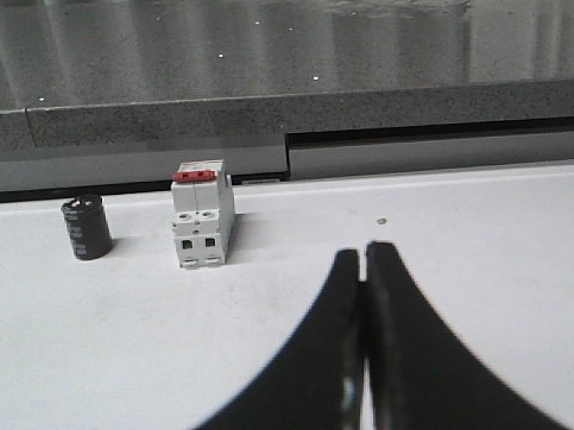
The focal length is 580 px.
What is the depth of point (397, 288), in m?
0.094
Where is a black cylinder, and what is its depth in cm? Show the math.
Location: (82, 213)
Endpoints: (79, 196), (96, 257)
Apparent size = √((96 - 79)² + (257 - 196)²) = 63 px
Physical size ≈ 5.2 cm
Depth = focal length · physical size / apparent size = 580 · 5.2 / 63 = 47.9 cm
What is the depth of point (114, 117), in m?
0.542
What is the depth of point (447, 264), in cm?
45.8
